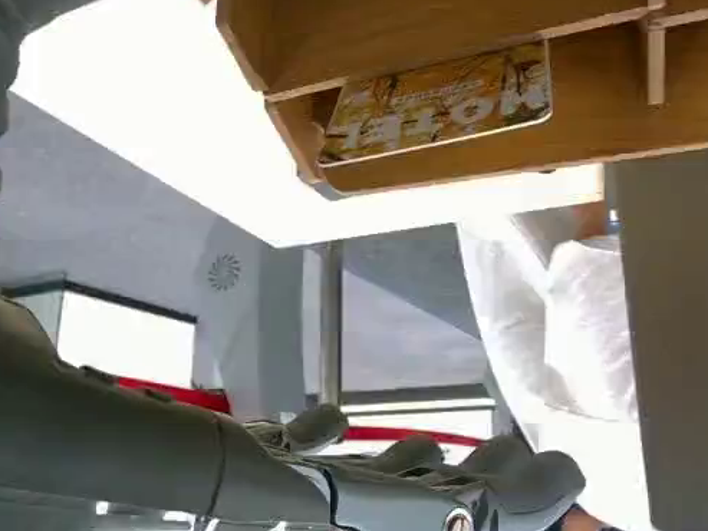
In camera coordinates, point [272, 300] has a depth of 150.2 centimeters.
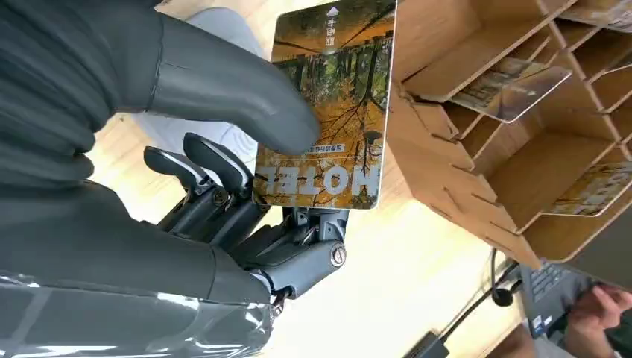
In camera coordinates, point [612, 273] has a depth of 30.9 centimeters.
